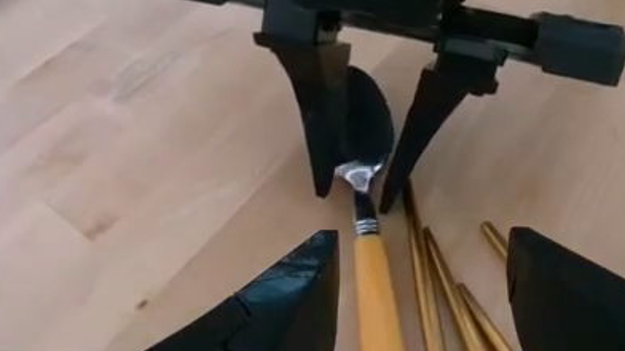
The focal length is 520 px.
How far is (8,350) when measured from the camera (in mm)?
231

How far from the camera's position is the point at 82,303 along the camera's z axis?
238 millimetres

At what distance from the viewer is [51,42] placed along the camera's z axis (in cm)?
36.3

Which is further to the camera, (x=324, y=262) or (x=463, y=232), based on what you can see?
(x=463, y=232)

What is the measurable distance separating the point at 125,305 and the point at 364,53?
18.6cm

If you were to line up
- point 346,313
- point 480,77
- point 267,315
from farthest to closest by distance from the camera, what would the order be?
point 346,313 → point 480,77 → point 267,315

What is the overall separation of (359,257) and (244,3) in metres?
0.117

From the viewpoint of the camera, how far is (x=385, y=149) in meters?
0.255

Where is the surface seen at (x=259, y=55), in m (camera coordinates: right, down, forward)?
(-0.032, -0.074, 0.321)

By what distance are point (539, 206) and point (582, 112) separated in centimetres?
6.5

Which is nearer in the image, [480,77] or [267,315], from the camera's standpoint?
[267,315]

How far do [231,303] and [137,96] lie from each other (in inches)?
10.50

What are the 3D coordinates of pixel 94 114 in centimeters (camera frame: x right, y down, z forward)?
(-12.5, -3.6, 31.2)

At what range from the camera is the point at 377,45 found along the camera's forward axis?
309 mm

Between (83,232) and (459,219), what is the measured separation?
0.590 feet

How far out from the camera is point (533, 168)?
0.784 feet

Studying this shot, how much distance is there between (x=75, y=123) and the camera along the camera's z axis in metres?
0.309

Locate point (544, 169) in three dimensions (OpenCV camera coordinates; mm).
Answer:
(111, -3, 237)

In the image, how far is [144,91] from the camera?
1.041 ft

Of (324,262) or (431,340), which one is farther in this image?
(431,340)

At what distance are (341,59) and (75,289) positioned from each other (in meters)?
0.157

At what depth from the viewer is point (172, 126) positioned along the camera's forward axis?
296mm

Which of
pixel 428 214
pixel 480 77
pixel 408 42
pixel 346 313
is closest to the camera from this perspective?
pixel 480 77
